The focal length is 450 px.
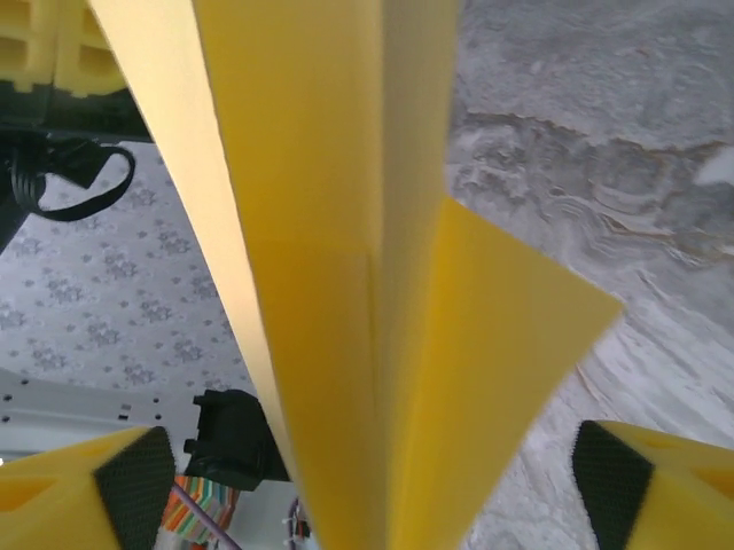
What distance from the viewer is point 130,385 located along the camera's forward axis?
27.76 inches

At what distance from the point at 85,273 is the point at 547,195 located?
2.102 ft

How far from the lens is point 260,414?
47.0 cm

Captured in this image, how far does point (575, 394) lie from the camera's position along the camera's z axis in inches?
8.94

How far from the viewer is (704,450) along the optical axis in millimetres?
73

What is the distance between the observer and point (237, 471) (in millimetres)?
431

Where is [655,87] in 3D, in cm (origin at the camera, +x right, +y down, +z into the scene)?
(14.8, -9.7, 22.9)

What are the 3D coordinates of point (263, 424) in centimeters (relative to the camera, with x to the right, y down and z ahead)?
(-11.0, 15.5, 46.5)

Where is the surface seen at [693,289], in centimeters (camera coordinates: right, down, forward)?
(13.7, 0.6, 18.6)

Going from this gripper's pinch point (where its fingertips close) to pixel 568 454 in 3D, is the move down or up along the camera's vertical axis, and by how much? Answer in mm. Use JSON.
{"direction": "down", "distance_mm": 54}

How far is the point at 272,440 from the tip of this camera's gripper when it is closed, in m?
0.416

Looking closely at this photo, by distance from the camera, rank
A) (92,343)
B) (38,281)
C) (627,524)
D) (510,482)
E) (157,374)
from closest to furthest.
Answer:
(627,524), (510,482), (38,281), (92,343), (157,374)

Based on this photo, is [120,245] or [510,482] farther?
[120,245]

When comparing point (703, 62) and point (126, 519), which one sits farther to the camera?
point (703, 62)

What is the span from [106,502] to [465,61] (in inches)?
18.27

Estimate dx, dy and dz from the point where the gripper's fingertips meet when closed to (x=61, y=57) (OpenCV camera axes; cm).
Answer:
(-7.4, -8.7, 1.2)

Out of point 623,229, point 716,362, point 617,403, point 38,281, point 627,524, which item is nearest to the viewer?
point 627,524

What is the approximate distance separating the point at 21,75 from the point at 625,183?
0.250 m

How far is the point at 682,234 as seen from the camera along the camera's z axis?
196 mm

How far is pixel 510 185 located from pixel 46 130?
0.276 meters

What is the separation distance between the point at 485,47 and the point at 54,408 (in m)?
0.500

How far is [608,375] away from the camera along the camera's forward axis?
8.39 inches

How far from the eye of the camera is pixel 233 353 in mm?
757

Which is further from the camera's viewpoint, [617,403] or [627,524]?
[617,403]

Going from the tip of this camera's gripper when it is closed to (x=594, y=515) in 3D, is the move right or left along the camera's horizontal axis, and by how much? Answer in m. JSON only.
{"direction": "right", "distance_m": 0.041}

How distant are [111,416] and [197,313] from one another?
0.328 m

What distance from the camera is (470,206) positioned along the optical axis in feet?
1.193
